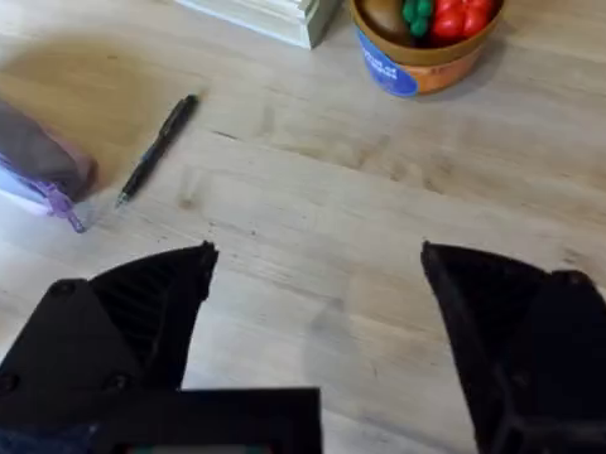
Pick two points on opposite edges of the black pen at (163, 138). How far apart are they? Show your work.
Actual size ≈ 14.7 cm
Endpoints: (117, 207), (194, 95)
Size in pixels = √((194 - 117)² + (207 - 95)²) = 136 px
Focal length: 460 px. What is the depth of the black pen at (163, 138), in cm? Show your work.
Depth = focal length · actual size / size in pixels = 460 · 14.7 / 136 = 49.7 cm
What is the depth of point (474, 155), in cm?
46.0
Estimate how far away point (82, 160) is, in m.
0.49
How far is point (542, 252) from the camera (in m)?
0.43
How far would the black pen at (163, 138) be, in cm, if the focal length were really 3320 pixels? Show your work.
Depth = focal length · actual size / size in pixels = 3320 · 14.7 / 136 = 358.9 cm
